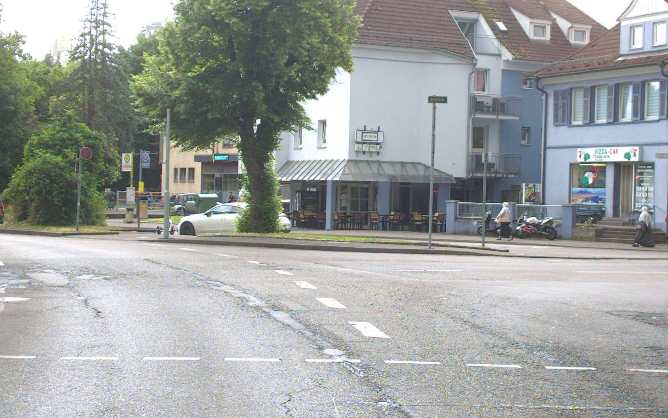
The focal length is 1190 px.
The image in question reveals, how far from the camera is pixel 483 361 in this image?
35.8 feet

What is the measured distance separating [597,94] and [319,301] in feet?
124

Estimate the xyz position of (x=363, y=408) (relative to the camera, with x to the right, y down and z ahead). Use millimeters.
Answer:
(219, 1422, 8385)

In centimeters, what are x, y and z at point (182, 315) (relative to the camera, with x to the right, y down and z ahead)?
(-176, 130, 1412)

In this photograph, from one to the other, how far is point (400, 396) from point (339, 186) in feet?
162

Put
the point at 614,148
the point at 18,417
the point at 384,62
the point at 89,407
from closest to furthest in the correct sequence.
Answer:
the point at 18,417 < the point at 89,407 < the point at 614,148 < the point at 384,62

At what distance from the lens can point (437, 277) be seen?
2274cm

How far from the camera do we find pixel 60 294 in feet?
55.0

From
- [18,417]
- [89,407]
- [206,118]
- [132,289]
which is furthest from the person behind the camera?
[206,118]

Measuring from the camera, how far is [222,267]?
2312cm

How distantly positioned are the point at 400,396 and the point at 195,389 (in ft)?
5.05

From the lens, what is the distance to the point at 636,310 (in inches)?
670

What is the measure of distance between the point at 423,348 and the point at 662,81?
130 feet

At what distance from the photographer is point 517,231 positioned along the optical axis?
47731mm

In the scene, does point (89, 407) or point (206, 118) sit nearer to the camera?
point (89, 407)

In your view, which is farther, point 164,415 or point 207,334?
point 207,334

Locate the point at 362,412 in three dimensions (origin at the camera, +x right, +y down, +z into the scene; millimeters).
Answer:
(212, 1415, 8185)

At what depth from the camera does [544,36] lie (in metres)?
62.1

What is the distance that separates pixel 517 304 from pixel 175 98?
2387cm

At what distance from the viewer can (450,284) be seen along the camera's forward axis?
66.8 ft

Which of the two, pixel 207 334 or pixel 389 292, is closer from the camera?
pixel 207 334

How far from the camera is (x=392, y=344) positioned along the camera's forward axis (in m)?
11.8

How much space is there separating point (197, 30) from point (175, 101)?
379 cm
